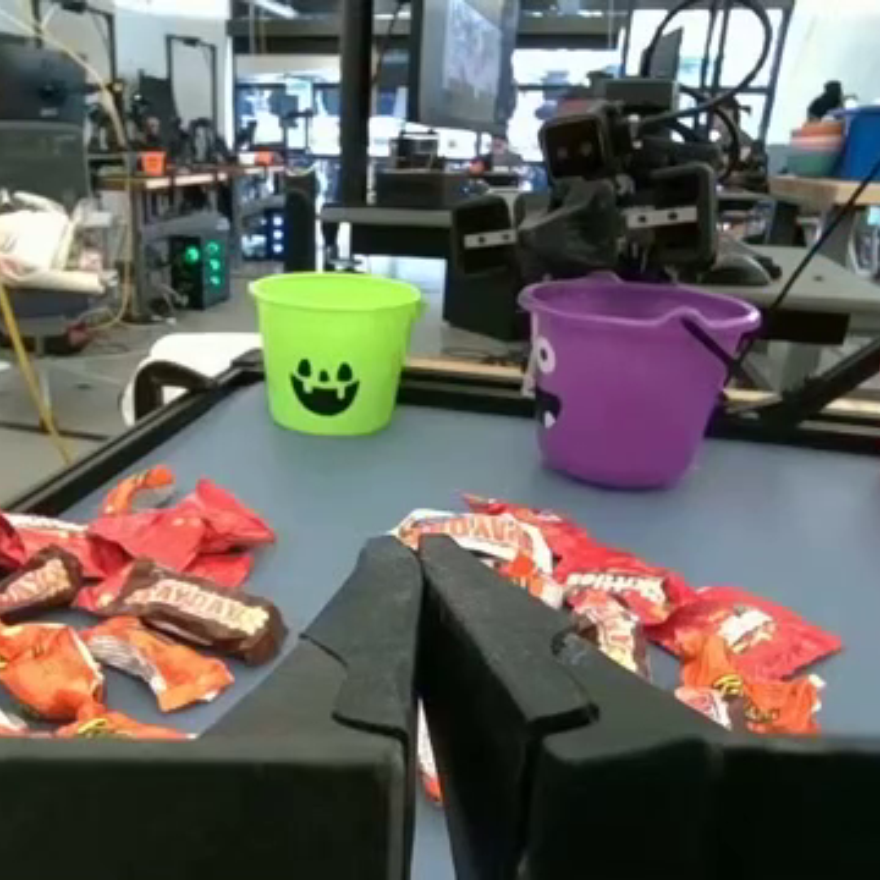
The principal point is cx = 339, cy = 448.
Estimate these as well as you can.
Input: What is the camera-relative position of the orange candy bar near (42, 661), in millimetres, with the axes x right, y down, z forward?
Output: [-127, 92, 340]
